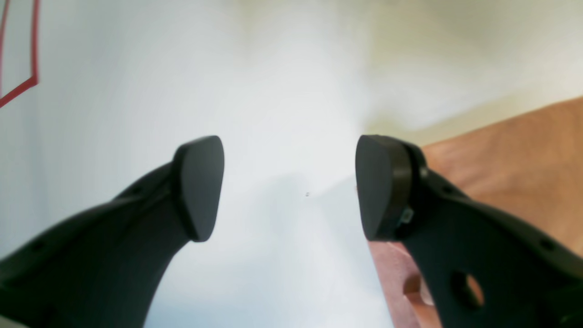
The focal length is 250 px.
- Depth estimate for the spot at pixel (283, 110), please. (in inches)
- Approximately 7 in.
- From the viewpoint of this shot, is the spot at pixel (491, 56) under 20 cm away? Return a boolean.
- true
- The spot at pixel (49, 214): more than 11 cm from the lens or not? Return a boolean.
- true
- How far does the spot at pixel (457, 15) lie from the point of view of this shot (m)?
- The camera is 0.14 m from the spot at pixel (457, 15).
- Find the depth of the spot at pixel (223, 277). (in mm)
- Roughly 188 mm from the viewpoint.
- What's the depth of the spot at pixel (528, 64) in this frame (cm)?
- 14 cm from the camera.
